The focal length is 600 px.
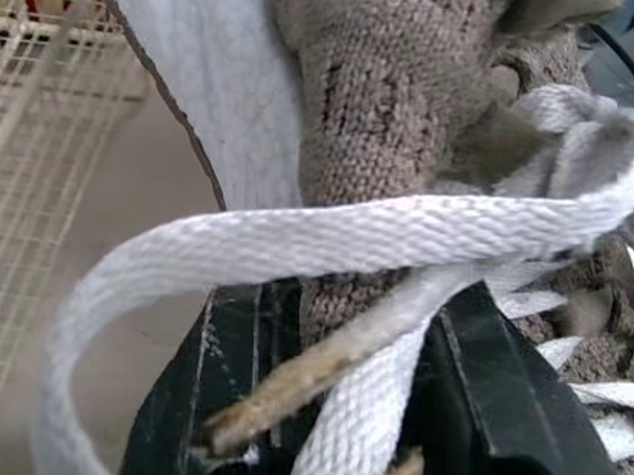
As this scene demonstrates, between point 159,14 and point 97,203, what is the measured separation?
7.62 inches

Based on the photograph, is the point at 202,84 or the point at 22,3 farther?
the point at 22,3

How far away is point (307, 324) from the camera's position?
62 millimetres

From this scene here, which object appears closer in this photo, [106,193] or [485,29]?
[485,29]

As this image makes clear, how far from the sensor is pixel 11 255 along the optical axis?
0.250m

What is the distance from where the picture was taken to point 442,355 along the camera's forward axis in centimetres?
6.1

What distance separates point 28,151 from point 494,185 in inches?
10.40

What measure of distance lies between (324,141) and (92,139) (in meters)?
0.260

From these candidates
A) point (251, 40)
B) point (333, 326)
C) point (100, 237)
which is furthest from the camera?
point (100, 237)

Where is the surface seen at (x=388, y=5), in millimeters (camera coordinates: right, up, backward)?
(8, 26, -67)

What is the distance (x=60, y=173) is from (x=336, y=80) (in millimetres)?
248

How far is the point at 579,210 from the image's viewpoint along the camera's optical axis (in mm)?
61

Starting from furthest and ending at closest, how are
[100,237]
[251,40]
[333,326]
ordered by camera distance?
[100,237] > [251,40] > [333,326]

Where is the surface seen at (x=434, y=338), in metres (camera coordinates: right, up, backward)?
(0.012, -0.010, -0.063)

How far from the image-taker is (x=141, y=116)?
1.018 ft

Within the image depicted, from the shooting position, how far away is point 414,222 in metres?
0.057

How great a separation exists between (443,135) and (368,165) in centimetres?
1.1

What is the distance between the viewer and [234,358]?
0.061 metres

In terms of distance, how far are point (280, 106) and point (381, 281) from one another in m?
0.034

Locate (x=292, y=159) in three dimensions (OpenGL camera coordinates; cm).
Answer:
(-0.3, 1.1, -8.2)

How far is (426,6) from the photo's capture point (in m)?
0.068

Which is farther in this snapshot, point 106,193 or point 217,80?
point 106,193

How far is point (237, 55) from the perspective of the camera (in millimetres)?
88
